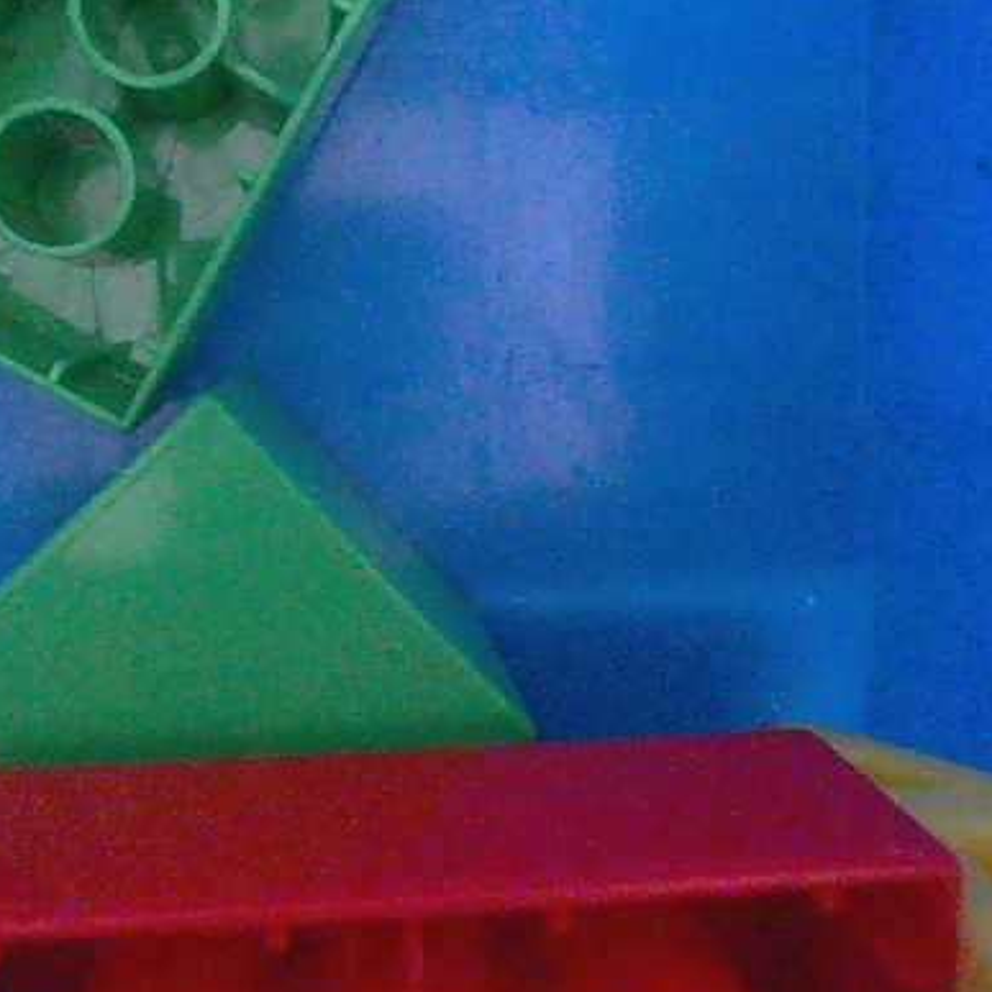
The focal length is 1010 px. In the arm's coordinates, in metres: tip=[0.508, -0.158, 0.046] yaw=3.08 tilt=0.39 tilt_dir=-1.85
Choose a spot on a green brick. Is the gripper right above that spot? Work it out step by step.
Green brick: at (224, 608)
Going straight down, the gripper lands at: (408, 785)
Offset right in the picture: about -0.015 m
Offset up in the picture: about 0.020 m
Picture right, in the arm's axes = (cos(yaw), sin(yaw)) = (cos(3.08), sin(3.08)) = (-0.998, 0.062)
Picture up, in the arm's axes = (-sin(yaw), cos(yaw)) = (-0.062, -0.998)
Move = offset right * picture right + offset up * picture up = -0.015 * (-0.998, 0.062) + 0.020 * (-0.062, -0.998) = (0.014, -0.021) m
Target = tip + move = (0.508, -0.158) + (0.014, -0.021) = (0.522, -0.179) m
Length of the move = sqrt(0.014^2 + (-0.021)^2) = 0.025 m
Lined up (within 0.02 m)? 0.025 >= 0.02, so no
